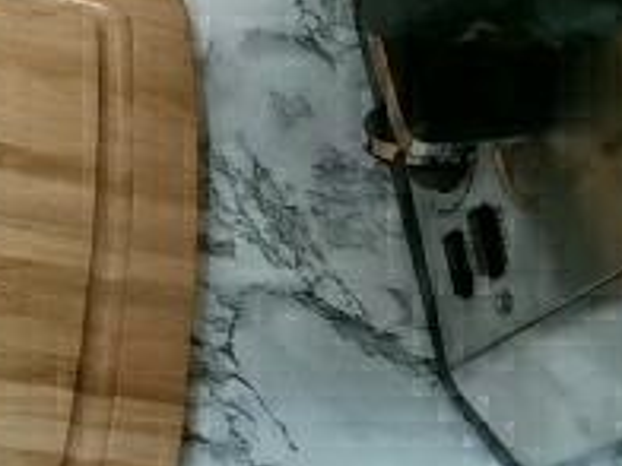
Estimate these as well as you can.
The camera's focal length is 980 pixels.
Compute the depth of pixel (353,39) in camera coordinates. I need it in millimeters. A rough figure will do.
302
Which object has the greater depth, pixel (71,55) or pixel (528,362)?
pixel (71,55)
How much farther off is pixel (395,296) than pixel (512,439)? I need it in millimeters. A rough figure will do.
45
Camera-to-pixel (487,144) range? I need it in millimeters. A rough figure will do.
214
Pixel (214,153) is how far from the camera? I need it in millimeters. A rough figure will do.
276
How far do you reckon pixel (395,296) is from pixel (353,39)? I need it in millimeters. A rough figure will do.
83
